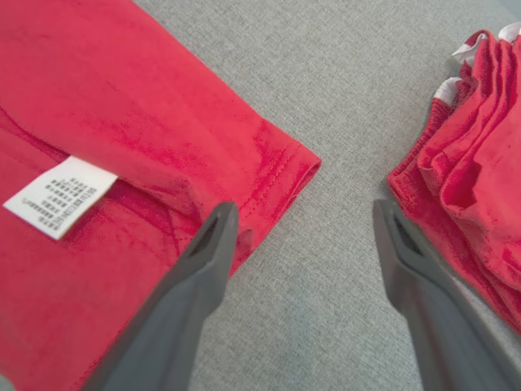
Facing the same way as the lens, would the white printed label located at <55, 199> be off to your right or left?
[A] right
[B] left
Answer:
B
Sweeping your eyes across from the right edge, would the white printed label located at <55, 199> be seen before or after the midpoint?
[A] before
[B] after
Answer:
B
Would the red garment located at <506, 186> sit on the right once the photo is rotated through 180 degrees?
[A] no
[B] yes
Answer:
A
